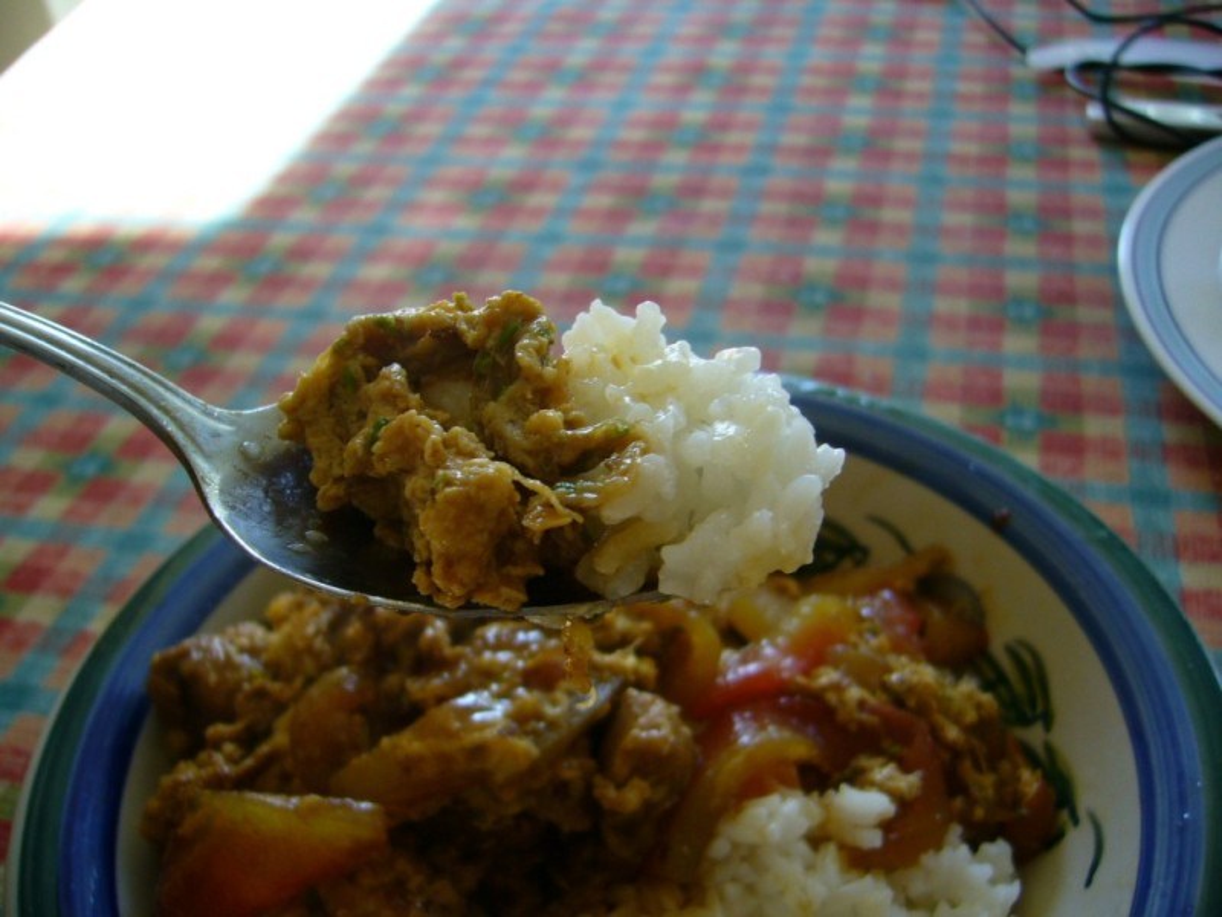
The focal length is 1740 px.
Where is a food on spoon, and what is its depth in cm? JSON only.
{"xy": [561, 453], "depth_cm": 19.9}
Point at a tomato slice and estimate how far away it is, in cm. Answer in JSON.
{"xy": [778, 659], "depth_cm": 25.0}
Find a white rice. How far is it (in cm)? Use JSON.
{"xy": [697, 460], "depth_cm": 20.1}
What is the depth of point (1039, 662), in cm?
24.2
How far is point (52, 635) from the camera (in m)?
0.278
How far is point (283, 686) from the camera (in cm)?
24.4
